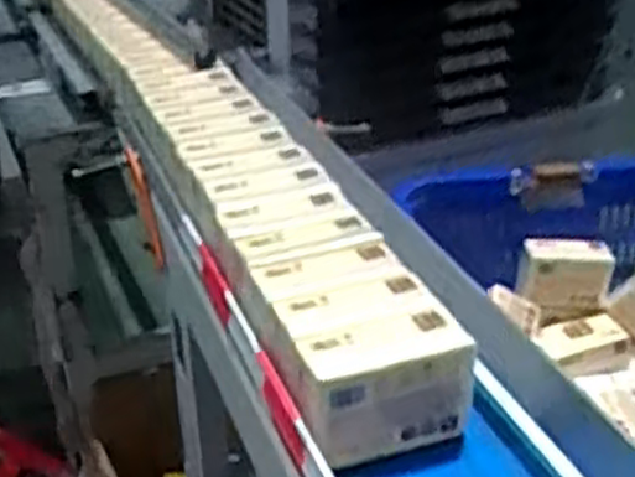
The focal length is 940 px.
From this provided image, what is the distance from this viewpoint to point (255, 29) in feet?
4.774

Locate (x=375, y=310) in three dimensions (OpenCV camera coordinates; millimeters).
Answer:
(42, 53, 690)

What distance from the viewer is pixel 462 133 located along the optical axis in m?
1.562

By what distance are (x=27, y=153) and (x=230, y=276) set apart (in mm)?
547

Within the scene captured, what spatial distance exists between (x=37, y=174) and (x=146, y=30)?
249 millimetres

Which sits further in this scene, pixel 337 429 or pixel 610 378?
pixel 610 378

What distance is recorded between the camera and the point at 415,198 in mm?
1346

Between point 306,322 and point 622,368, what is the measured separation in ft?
2.534

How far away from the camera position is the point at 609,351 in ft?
4.306

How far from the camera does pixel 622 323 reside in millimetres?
1364

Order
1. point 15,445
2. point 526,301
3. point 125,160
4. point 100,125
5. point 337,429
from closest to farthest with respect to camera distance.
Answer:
point 337,429
point 125,160
point 100,125
point 526,301
point 15,445

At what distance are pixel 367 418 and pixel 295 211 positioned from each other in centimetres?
24.4

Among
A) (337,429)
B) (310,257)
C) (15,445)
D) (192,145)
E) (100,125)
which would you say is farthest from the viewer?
(15,445)

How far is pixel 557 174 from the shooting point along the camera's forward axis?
1.373m

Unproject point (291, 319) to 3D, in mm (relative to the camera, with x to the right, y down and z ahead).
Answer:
(-19, 59, 686)

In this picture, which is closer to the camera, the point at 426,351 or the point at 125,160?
the point at 426,351

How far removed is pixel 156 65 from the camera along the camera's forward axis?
1137 millimetres

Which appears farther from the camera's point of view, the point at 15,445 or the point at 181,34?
the point at 15,445

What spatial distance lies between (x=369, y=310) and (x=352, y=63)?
2.581 ft

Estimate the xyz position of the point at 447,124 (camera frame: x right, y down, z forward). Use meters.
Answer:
(0.211, -0.185, 1.542)

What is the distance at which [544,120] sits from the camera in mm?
1625

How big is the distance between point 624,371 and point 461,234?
296 millimetres

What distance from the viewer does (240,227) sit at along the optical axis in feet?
2.693
